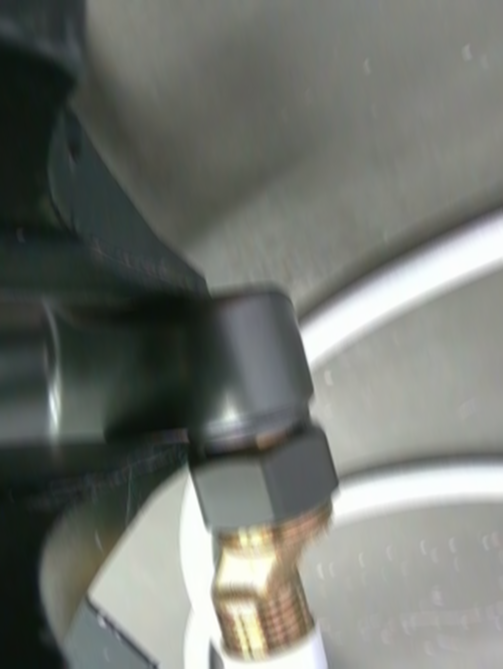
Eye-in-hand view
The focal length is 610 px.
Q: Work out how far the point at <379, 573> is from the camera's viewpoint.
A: The picture puts the point at <379, 573> at a depth of 28 centimetres.
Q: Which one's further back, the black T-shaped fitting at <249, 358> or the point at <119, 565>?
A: Measured from the camera, the farther of the black T-shaped fitting at <249, 358> and the point at <119, 565> is the point at <119, 565>.
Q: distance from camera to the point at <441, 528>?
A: The camera sees the point at <441, 528> at a depth of 26 centimetres.
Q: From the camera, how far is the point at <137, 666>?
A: The range from the camera to the point at <137, 666> is 36 centimetres.
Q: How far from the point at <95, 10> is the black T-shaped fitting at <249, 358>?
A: The 3D distance between the black T-shaped fitting at <249, 358> and the point at <95, 10> comes to 13 centimetres.
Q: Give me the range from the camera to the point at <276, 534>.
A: The point at <276, 534> lies at roughly 11 centimetres from the camera.
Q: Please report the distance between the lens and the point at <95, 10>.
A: By my estimate, the point at <95, 10> is 19 centimetres from the camera.
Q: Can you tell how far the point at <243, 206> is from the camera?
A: In this image, the depth of the point at <243, 206> is roughly 21 centimetres.
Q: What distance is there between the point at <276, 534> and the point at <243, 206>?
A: A string stretched from the point at <276, 534> to the point at <243, 206> would measure 12 centimetres.
